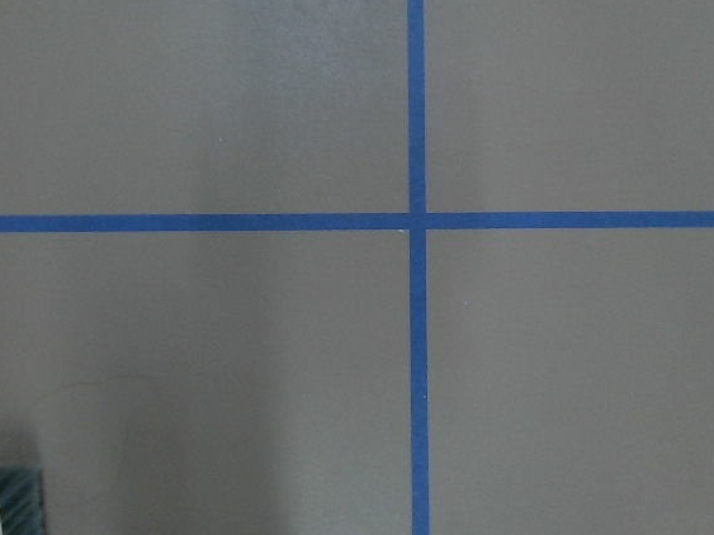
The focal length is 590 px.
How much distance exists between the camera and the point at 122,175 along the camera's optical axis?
1.099 feet

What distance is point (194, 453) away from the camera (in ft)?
1.083

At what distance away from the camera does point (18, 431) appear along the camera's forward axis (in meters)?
0.326

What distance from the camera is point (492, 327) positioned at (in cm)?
34.2

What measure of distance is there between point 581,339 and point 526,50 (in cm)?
17.3

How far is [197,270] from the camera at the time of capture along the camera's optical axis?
335mm

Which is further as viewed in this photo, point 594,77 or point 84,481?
point 594,77

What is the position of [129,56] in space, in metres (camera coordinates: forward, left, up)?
(0.338, 0.132, 0.123)

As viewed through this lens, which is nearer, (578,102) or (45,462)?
(45,462)

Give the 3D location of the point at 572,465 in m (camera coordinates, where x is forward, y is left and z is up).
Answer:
(0.340, -0.124, -0.114)

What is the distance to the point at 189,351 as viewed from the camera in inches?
13.10

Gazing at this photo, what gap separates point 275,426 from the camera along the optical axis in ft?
1.093

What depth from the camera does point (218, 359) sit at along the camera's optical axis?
1.094ft

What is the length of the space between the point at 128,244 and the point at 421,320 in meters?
0.174

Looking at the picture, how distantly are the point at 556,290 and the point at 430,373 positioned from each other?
88mm

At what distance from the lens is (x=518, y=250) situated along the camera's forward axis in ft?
1.130

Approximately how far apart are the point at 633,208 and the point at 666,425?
128 millimetres

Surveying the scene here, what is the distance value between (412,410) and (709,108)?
0.826 feet

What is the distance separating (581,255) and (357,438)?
0.168 metres

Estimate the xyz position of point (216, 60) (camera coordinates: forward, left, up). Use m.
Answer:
(0.341, 0.082, 0.121)
